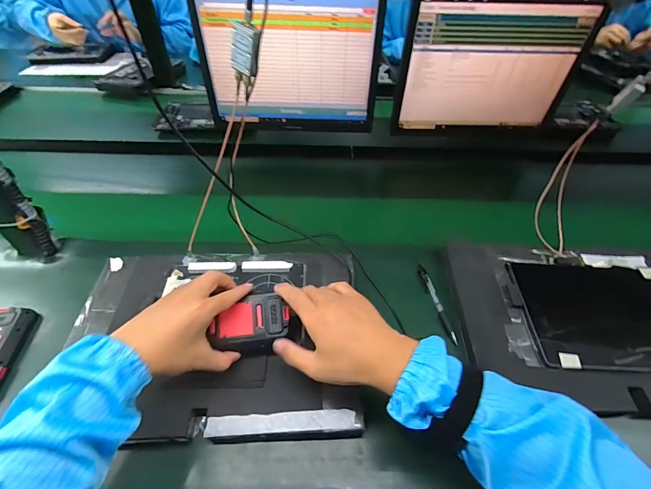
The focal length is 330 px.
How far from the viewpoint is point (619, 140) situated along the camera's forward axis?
1104 mm

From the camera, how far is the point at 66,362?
0.982 ft

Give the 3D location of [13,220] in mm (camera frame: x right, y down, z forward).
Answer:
(-469, -37, 513)

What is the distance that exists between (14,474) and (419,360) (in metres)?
0.33

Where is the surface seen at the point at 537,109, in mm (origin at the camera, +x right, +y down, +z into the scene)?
(473, -301, 726)

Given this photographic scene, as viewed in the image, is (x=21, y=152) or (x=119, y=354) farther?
(x=21, y=152)

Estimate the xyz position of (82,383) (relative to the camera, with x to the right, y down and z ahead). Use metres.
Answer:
(-0.209, 0.120, 0.296)

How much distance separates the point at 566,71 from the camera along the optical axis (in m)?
0.65

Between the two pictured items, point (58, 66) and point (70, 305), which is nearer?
point (70, 305)

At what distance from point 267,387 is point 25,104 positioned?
3.746 ft

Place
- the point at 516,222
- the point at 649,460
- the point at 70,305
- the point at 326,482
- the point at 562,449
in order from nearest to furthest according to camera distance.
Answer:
the point at 562,449
the point at 326,482
the point at 649,460
the point at 70,305
the point at 516,222

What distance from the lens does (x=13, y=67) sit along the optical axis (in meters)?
1.27

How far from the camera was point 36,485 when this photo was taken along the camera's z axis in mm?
257

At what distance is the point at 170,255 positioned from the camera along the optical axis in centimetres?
54.4

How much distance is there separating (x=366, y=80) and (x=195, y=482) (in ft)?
2.37

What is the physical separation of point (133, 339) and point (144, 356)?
0.070 ft

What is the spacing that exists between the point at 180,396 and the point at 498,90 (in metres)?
0.80

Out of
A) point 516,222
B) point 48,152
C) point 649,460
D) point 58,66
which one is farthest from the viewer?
point 58,66

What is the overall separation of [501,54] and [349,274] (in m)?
0.53

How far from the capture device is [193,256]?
0.54 meters

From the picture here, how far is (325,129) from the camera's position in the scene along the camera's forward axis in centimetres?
78.2

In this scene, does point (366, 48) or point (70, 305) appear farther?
point (366, 48)

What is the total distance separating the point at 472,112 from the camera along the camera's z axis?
0.74 metres
